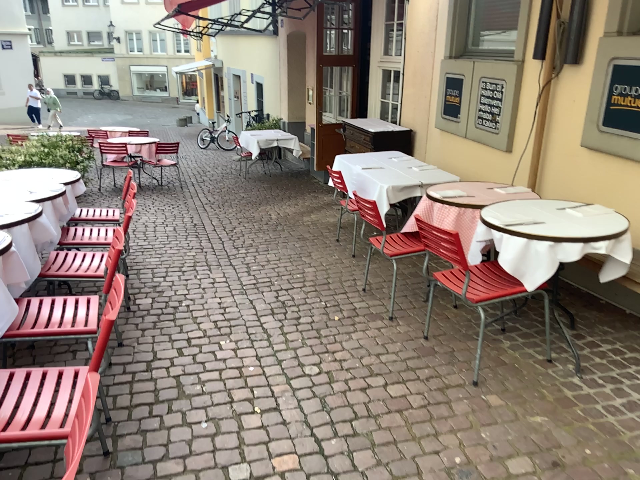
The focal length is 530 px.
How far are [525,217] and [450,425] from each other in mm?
1146

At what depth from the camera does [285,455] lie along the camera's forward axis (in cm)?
211

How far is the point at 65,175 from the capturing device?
4145mm

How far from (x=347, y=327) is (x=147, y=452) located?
147cm

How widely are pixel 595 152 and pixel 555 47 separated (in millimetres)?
889

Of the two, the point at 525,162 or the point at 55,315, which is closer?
the point at 55,315

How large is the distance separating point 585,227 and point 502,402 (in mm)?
914

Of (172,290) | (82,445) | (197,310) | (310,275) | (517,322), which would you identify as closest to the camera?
(82,445)

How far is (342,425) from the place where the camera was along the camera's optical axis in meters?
2.30

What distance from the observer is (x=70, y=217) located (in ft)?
13.1

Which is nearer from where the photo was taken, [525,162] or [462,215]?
[462,215]

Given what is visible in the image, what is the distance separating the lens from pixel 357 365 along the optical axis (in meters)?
2.80

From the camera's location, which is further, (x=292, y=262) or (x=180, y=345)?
(x=292, y=262)

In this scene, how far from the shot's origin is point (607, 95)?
11.0 ft

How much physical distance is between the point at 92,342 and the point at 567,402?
2.30 meters

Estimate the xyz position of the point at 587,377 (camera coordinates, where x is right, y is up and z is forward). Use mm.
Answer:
(1337, -672, 2607)

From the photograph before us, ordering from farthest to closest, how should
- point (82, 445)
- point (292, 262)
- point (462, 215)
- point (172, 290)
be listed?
point (292, 262)
point (172, 290)
point (462, 215)
point (82, 445)

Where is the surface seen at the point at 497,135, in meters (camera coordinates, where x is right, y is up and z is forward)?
(1.60, 0.92, 4.67)

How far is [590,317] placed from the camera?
3.28 meters

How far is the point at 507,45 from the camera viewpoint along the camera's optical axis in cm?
430

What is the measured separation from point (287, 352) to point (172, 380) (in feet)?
2.11

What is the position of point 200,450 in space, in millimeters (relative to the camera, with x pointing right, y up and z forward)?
(-457, -837, 2123)

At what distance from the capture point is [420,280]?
13.2 ft
